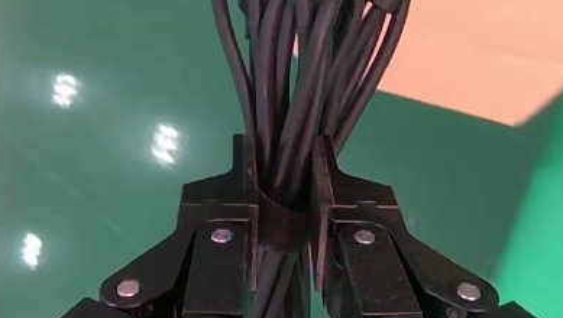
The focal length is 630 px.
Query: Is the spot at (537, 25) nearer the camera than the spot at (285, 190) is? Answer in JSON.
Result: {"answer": false}
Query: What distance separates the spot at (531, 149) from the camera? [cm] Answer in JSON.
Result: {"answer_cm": 40.1}
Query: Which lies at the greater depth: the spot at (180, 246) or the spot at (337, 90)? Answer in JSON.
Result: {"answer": "spot at (337, 90)"}
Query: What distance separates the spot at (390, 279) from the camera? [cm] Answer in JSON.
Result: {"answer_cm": 11.0}
